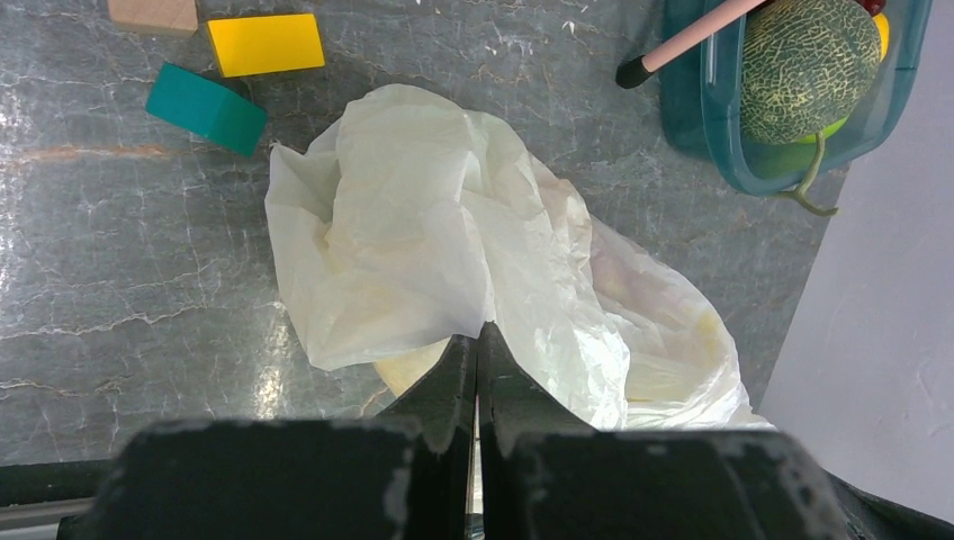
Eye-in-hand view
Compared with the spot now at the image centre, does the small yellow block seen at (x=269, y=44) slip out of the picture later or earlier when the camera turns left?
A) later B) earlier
A
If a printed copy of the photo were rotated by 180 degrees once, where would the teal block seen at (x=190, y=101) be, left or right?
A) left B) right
B
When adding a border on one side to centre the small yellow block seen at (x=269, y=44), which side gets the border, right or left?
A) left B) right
A
